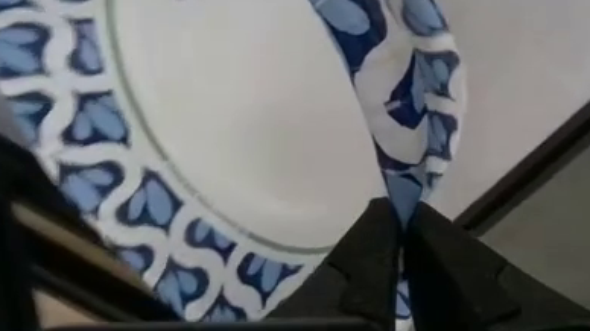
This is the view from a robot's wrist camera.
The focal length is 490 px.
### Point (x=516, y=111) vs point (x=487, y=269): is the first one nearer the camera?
no

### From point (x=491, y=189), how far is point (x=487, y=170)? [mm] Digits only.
11

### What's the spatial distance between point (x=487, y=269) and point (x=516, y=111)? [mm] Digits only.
176

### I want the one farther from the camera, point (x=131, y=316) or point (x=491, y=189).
point (x=131, y=316)

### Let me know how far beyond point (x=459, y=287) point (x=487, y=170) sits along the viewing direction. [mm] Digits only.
175

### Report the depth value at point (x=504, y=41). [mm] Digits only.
209

